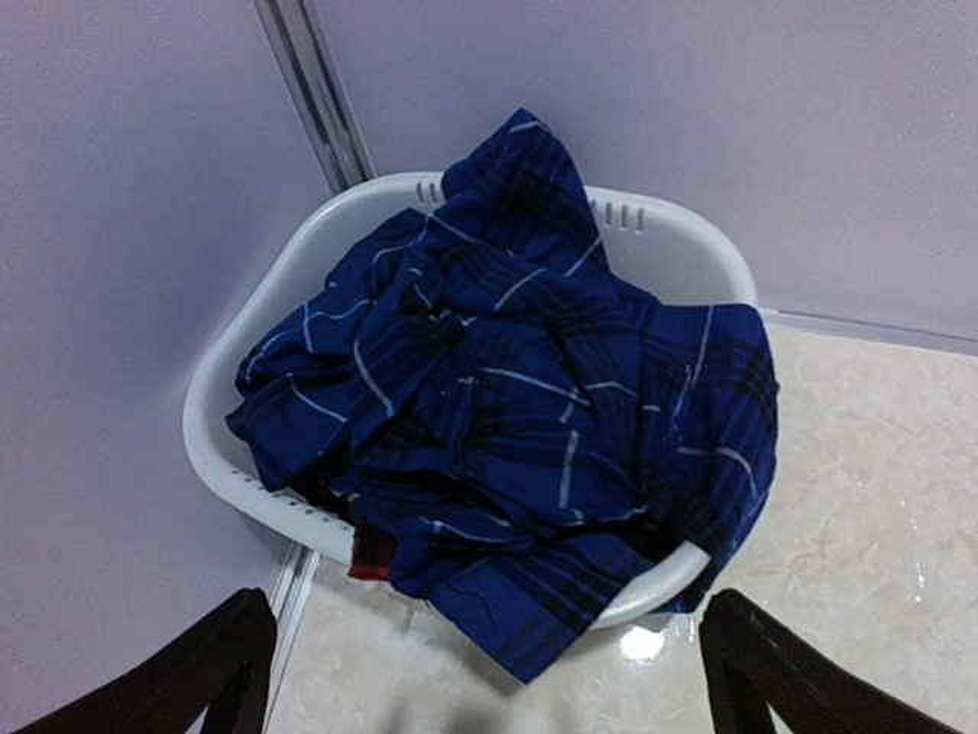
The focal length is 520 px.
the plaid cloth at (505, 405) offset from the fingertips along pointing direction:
0.165m
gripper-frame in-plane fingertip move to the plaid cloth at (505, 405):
right: 0.009m / down: 0.044m
